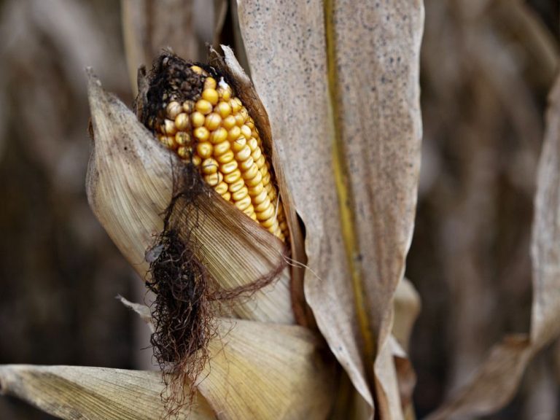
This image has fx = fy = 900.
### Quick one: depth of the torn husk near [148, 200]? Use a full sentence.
Looking through the camera, the torn husk near [148, 200] is about 387 millimeters away.

